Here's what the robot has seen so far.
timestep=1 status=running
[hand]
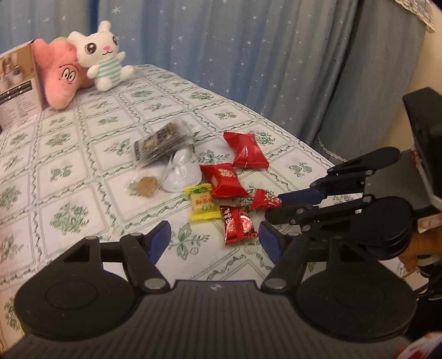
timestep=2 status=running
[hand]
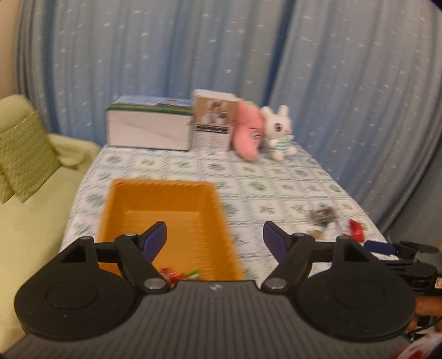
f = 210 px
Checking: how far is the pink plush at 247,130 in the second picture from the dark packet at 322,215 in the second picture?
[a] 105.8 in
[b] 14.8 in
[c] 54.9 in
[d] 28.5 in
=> b
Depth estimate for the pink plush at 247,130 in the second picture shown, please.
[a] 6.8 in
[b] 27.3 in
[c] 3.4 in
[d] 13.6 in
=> b
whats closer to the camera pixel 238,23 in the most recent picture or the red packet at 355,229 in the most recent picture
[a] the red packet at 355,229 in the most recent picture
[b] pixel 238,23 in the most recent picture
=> a
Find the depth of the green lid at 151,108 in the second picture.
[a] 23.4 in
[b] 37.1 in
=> a
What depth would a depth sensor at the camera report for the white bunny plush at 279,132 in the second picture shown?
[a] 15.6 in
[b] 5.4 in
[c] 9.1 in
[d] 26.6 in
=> d
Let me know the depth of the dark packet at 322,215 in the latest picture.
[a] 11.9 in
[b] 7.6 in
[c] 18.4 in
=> c
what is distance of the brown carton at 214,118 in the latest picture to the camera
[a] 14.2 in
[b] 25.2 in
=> b
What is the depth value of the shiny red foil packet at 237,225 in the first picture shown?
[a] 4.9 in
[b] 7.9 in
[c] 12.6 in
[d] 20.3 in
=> b
